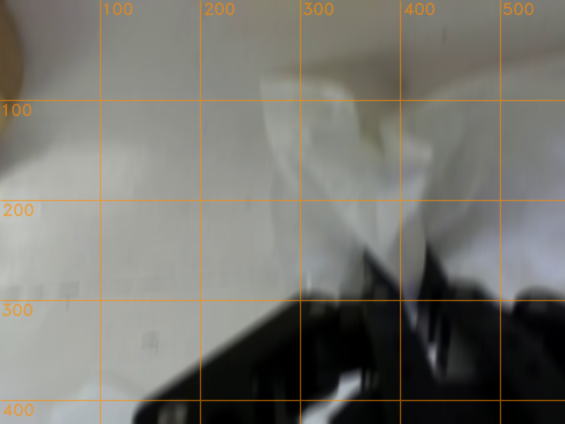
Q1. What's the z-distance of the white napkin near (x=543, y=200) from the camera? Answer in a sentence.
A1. The range from the camera to the white napkin near (x=543, y=200) is 151mm.

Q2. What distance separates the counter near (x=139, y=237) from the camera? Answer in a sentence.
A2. The z-distance from the camera to the counter near (x=139, y=237) is 168mm.

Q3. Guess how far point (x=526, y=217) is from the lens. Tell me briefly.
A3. The range from the camera to point (x=526, y=217) is 153mm.

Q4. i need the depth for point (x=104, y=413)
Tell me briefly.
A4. The distance between the lens and point (x=104, y=413) is 223mm.

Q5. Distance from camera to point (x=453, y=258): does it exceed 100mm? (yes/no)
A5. yes

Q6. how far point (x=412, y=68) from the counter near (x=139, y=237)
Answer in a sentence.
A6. A straight line from point (x=412, y=68) to the counter near (x=139, y=237) would be 111mm long.

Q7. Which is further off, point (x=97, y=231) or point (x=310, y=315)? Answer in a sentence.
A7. In terms of distance to the camera, between point (x=97, y=231) and point (x=310, y=315) the larger belongs to point (x=97, y=231).

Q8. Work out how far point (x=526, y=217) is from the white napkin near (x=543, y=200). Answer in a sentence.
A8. The direct distance between point (x=526, y=217) and the white napkin near (x=543, y=200) works out to 8mm.

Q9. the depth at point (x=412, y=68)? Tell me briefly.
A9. Looking through the camera, point (x=412, y=68) is about 133mm away.

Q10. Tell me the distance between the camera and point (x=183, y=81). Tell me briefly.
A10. Point (x=183, y=81) appears at a camera distance of 137mm.

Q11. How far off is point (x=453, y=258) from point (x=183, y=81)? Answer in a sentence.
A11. The segment joining point (x=183, y=81) and point (x=453, y=258) has a length of 106mm.

